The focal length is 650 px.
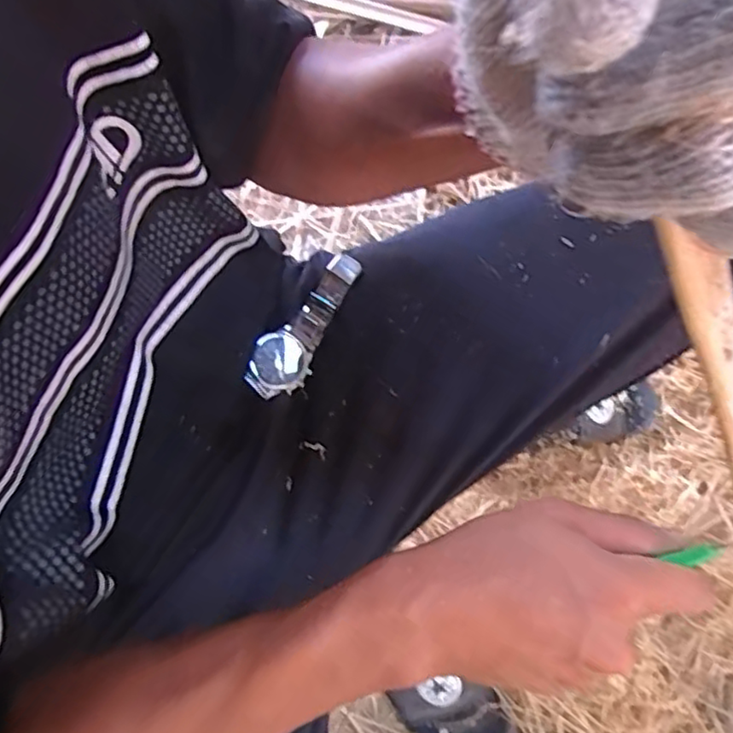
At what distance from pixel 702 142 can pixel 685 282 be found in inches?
2.71

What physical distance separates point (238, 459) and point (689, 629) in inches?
20.80

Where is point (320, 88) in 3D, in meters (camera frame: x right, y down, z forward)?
(-0.021, -0.129, 0.301)

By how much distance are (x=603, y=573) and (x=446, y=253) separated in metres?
0.218

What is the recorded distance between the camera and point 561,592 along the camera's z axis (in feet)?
0.843

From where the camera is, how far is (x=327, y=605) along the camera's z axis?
269 millimetres

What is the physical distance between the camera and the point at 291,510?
16.54 inches

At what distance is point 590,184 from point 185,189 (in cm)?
25.9

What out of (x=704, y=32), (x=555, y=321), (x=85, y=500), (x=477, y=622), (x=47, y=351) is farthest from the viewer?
(x=555, y=321)

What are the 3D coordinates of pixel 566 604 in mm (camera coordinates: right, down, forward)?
(79, 94, 256)

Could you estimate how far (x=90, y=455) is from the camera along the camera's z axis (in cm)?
35.2

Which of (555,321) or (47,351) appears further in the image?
(555,321)

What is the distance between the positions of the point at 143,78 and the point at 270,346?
0.185m

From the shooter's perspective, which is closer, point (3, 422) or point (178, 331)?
point (3, 422)

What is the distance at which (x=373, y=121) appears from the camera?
0.858 feet

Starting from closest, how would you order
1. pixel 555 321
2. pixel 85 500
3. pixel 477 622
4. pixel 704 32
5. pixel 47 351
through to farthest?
pixel 704 32 < pixel 477 622 < pixel 47 351 < pixel 85 500 < pixel 555 321

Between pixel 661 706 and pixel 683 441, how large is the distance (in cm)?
29.2

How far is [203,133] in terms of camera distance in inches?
12.77

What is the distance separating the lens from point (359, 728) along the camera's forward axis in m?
0.674

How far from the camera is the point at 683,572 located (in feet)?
0.883

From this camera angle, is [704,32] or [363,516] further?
[363,516]

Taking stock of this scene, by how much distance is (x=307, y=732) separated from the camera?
0.427 metres

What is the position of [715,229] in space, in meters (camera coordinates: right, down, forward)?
(0.074, -0.029, 0.137)
